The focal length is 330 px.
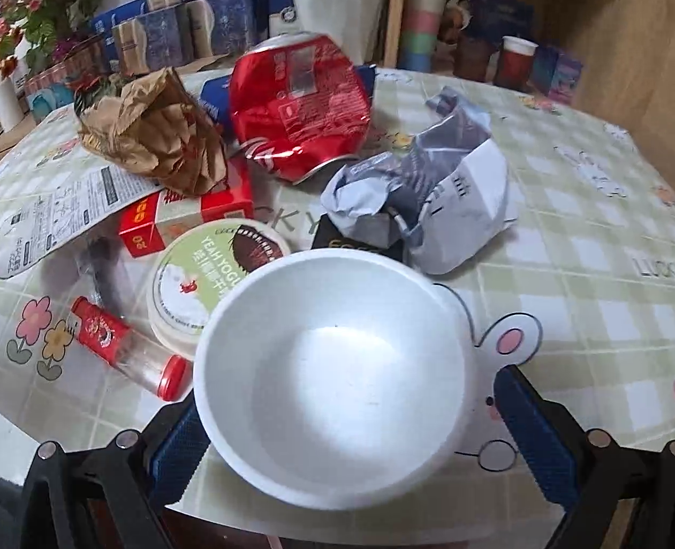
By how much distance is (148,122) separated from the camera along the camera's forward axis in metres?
0.143

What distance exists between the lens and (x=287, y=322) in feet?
0.412

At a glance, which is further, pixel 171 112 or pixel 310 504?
pixel 171 112

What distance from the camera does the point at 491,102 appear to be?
38.0cm

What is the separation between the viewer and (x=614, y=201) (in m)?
0.249

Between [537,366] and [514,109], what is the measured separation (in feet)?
1.279

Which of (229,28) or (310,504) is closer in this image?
(310,504)

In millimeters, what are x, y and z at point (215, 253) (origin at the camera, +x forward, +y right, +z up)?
(167, -64, 11)

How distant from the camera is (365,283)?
0.402 ft

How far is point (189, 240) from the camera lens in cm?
17.3

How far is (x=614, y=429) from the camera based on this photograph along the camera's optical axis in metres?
0.115

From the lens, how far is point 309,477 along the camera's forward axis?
0.273ft

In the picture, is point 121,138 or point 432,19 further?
point 432,19

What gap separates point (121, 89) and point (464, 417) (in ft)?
0.810

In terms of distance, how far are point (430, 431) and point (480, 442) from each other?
56 millimetres

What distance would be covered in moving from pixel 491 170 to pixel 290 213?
127mm

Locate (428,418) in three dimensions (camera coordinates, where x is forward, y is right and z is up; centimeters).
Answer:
(9.5, 2.8, -4.5)

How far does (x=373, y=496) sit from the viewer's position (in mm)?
70

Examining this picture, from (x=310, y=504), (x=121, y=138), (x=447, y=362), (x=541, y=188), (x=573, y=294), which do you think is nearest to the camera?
(x=310, y=504)

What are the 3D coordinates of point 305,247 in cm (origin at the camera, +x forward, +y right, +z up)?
(19.4, -1.9, 1.6)

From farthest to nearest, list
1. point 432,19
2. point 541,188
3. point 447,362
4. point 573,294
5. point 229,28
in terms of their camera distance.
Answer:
point 229,28
point 432,19
point 541,188
point 573,294
point 447,362

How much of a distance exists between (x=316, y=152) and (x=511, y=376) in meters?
0.168
